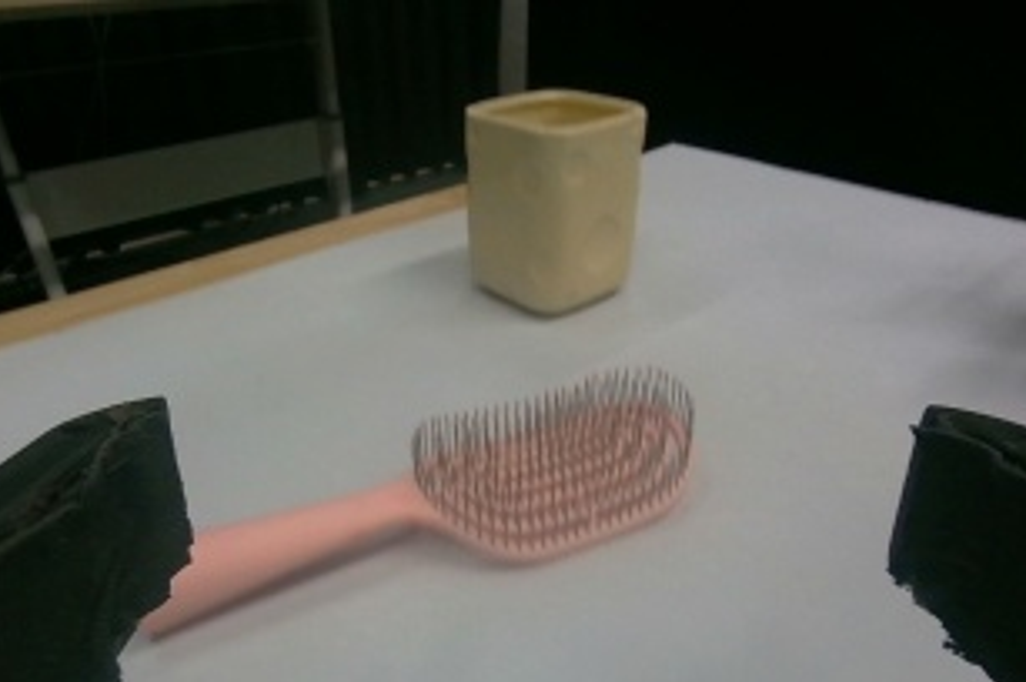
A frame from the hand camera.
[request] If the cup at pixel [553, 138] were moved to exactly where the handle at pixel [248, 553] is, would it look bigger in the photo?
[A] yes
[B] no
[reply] [A]
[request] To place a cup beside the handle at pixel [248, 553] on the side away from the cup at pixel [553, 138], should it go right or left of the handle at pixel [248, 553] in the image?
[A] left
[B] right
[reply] [A]
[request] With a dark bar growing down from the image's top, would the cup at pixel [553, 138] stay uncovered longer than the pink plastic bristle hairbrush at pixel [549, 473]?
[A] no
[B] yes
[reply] [A]
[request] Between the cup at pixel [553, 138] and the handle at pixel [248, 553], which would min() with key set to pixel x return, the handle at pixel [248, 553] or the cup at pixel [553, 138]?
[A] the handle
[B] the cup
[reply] [A]
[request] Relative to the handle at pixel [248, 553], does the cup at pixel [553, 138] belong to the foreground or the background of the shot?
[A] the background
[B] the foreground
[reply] [A]
